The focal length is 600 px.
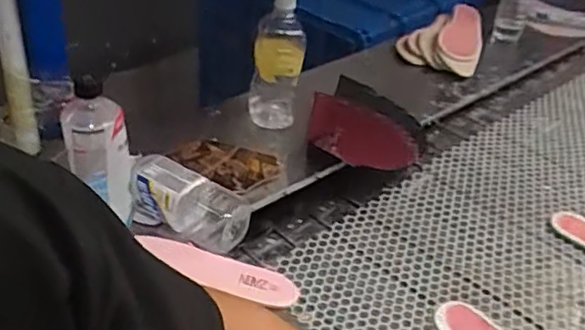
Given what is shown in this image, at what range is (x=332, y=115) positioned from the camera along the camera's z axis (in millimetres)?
1013

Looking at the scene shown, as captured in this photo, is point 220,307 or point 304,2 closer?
point 220,307

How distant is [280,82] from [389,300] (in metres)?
0.363

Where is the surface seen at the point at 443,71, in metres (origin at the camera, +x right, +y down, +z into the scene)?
(0.292, -0.182, 1.183)

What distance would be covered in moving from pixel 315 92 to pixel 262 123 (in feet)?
0.362

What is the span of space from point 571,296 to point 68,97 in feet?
2.182

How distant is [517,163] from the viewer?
3.365ft

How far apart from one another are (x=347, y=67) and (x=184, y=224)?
56.3 centimetres

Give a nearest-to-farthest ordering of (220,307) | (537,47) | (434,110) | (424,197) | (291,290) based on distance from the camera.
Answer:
(220,307) < (291,290) < (424,197) < (434,110) < (537,47)

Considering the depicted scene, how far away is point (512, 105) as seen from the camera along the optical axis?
1.185 metres

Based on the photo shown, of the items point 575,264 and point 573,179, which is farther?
point 573,179

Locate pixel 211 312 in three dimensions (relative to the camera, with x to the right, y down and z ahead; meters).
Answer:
(-0.058, 0.105, 0.432)

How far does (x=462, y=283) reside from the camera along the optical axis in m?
0.805

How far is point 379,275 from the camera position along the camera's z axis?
848mm

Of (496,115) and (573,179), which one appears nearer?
(573,179)

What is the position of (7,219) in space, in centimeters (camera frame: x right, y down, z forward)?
(-10.0, 1.9, 20.9)

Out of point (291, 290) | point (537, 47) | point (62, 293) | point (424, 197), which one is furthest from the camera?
point (537, 47)

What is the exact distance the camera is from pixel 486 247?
2.841 feet

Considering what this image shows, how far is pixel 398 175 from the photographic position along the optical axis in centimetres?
96.4

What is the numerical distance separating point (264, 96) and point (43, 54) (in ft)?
1.329

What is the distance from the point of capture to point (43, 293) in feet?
0.718

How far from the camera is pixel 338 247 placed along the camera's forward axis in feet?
2.914

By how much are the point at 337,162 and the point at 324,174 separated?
2.9 centimetres
